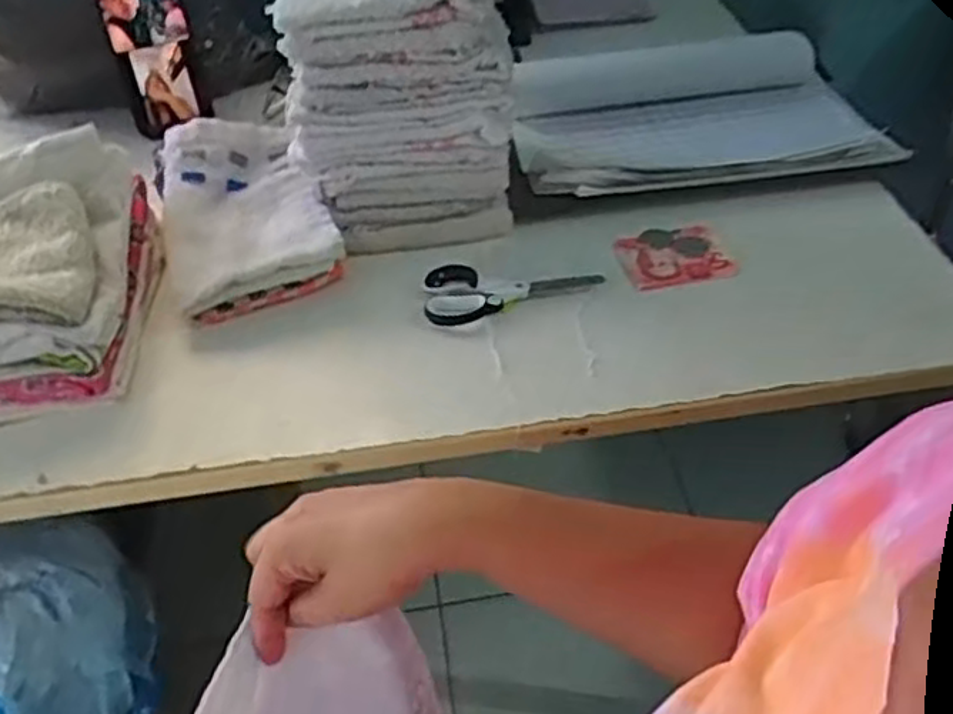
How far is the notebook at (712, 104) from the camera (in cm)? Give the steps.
Edges: (530, 187), (897, 142)
True size: about 34.0 cm
Apparent size = sqrt((897 - 530)^2 + (187 - 142)^2) = 370 px
Focal length: about 900 px
Distance from the camera = focal length * true size / apparent size = 900 * 34.0 / 370 = 82.7 cm
